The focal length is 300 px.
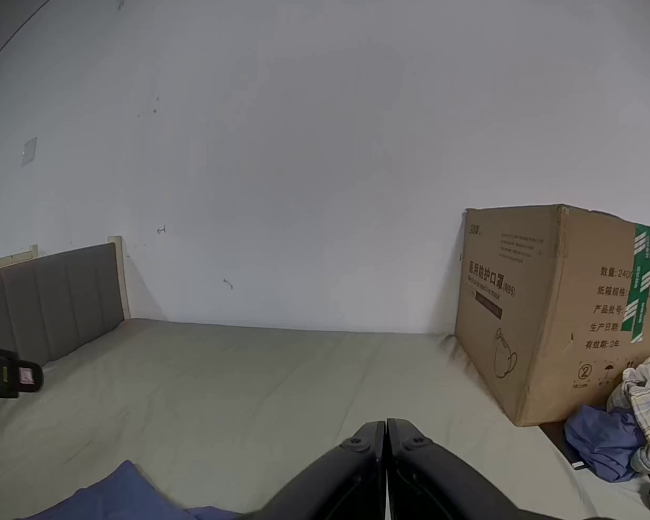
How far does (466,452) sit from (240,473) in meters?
0.43

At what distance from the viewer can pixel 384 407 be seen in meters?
0.63

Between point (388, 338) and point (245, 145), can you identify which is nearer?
point (388, 338)

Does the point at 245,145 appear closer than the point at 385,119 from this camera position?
No

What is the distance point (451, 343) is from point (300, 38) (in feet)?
4.46

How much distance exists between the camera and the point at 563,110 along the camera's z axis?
88.9 cm

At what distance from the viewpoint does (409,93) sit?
100.6cm

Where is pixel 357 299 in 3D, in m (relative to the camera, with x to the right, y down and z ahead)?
(0.122, 0.150, 1.140)

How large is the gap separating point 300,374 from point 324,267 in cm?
45.3

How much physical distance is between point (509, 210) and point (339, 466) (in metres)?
0.78

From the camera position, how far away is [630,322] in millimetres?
413

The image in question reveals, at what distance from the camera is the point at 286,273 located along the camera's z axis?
1.17 meters

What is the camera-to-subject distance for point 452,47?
0.94 metres

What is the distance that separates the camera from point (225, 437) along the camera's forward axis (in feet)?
1.74

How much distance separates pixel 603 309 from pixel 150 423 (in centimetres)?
103.1

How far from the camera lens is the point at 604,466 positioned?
0.28 meters

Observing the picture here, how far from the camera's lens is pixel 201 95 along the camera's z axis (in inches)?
44.47

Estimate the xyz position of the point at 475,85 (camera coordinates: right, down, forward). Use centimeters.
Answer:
(54.4, -71.2, 95.4)

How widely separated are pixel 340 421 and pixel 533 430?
1.447 ft

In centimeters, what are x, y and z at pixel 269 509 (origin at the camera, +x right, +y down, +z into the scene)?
(-1.7, 5.7, 5.3)
